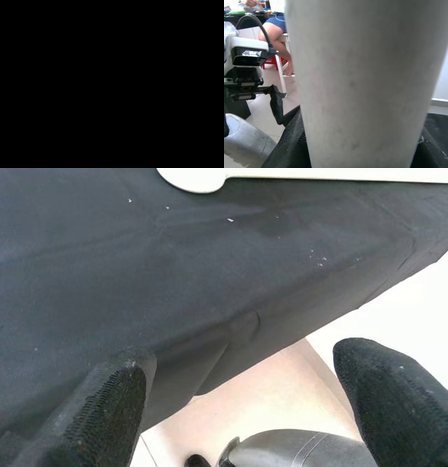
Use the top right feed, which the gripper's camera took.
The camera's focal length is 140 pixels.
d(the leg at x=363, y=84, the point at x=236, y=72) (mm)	235
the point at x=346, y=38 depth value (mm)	42
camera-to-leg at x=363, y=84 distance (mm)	46
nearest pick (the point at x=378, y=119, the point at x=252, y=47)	point at x=378, y=119
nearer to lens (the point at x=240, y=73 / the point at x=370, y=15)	point at x=370, y=15
